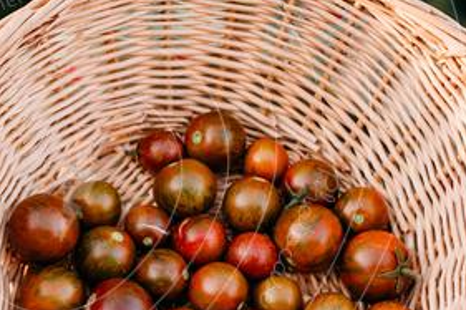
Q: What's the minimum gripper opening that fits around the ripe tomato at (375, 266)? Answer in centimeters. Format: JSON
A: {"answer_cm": 3.4}
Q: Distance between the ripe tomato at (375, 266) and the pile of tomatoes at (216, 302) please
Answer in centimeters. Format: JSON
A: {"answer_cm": 7.8}
